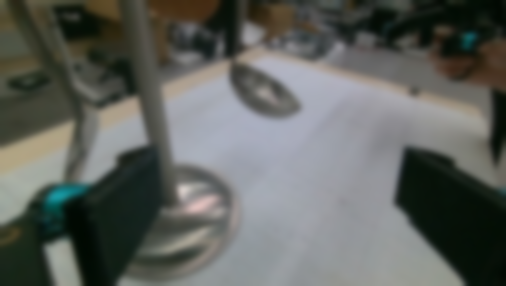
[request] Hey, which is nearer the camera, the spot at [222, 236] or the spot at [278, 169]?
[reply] The spot at [222, 236]
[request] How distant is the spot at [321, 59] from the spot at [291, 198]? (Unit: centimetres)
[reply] Roughly 193.3 cm
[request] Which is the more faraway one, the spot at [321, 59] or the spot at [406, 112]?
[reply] The spot at [321, 59]
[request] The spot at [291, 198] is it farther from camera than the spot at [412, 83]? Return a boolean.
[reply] False
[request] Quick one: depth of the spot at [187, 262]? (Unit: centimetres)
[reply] Roughly 22.7 cm
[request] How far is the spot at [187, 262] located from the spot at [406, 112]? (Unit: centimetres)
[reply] Roughly 47.3 cm
